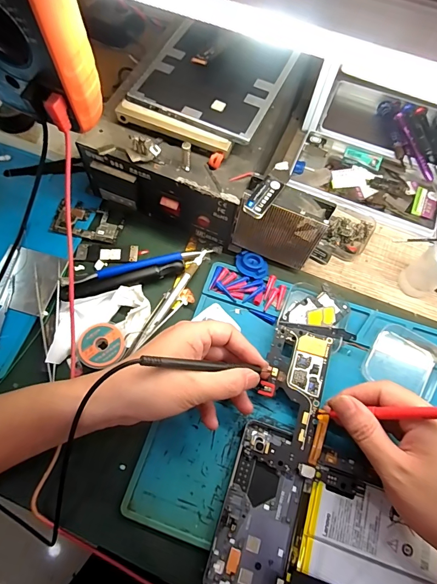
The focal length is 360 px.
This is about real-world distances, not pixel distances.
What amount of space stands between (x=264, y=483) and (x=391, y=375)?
0.514 feet

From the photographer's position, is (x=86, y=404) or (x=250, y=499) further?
(x=250, y=499)

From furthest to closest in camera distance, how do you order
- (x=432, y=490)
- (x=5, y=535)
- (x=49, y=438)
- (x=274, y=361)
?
1. (x=5, y=535)
2. (x=274, y=361)
3. (x=49, y=438)
4. (x=432, y=490)

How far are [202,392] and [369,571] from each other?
0.185m

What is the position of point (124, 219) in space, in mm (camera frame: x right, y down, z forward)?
(-106, -82, 403)

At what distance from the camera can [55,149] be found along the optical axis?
41.2 cm

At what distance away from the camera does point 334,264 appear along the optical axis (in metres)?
0.403

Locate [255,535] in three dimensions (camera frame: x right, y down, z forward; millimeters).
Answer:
(29, 194, 284)

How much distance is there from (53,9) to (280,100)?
24.0 cm

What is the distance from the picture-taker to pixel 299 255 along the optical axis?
1.195ft

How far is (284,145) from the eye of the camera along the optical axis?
1.494 ft

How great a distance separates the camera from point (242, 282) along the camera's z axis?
1.231 ft

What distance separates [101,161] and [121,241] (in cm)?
8.5

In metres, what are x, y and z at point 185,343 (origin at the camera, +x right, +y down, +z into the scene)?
(-0.026, 0.040, 0.277)

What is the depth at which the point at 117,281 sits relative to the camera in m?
0.360

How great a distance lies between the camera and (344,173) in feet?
1.482

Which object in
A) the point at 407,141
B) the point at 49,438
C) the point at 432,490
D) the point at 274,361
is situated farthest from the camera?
the point at 407,141

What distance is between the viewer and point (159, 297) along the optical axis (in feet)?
1.208

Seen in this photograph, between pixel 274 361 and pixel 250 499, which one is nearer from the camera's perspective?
pixel 250 499

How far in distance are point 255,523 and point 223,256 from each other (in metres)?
0.251

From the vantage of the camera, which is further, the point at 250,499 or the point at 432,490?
the point at 250,499

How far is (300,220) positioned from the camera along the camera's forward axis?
1.069ft

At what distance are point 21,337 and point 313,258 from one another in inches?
12.31
